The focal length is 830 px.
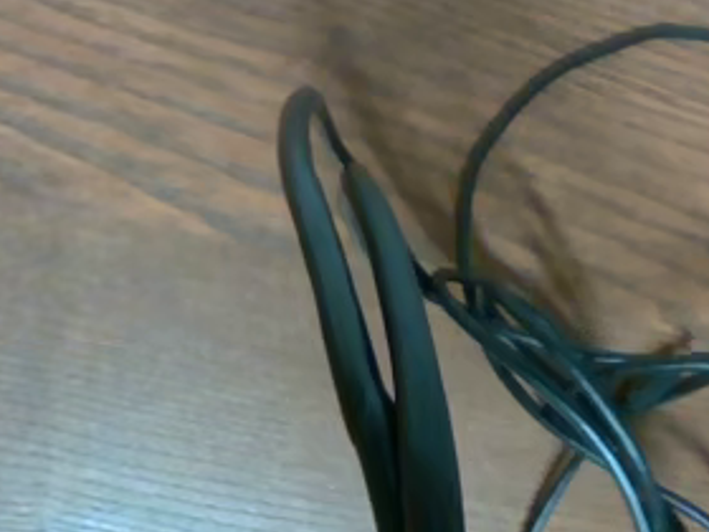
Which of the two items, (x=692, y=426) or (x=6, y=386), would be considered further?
(x=692, y=426)

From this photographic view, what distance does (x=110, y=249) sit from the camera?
29.1 cm

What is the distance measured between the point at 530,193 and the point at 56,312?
17.2cm

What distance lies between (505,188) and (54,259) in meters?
0.160

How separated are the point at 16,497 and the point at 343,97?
17.5cm

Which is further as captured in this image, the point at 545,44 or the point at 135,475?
the point at 545,44

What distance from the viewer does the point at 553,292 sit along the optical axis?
30.6 cm

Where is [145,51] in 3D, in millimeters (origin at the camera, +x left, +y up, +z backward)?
(71, 73, -298)

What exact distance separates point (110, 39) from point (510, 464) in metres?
0.206

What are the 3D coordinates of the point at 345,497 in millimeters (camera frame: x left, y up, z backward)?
(3, -82, -291)

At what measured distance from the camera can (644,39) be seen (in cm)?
31.9

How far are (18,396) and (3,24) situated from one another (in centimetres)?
12.4

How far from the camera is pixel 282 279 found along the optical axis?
296 mm

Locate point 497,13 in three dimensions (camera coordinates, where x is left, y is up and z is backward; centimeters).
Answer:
(-5.5, 9.5, -31.4)

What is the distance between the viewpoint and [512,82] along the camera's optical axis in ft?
1.023

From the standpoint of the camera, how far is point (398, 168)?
0.304 m

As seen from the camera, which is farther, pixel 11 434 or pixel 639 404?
pixel 639 404

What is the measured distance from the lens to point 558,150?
31.1cm

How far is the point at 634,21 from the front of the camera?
1.049ft

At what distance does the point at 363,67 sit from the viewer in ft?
1.004

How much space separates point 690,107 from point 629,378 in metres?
0.111
